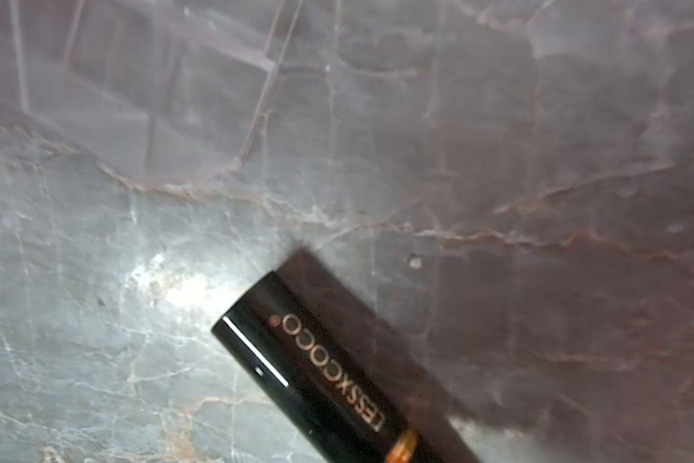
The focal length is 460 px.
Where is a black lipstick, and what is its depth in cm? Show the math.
Location: (271, 334)
Edge pixels: (328, 460), (391, 403)
Apparent size = √((391 − 328)² + (460 − 403)²) = 85 px
Actual size ≈ 1.9 cm
Distance = focal length × actual size ÷ apparent size = 460 × 1.9 ÷ 85 = 10.3 cm
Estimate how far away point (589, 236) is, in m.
0.102
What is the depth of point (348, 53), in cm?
10.1
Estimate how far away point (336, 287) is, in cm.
11.5
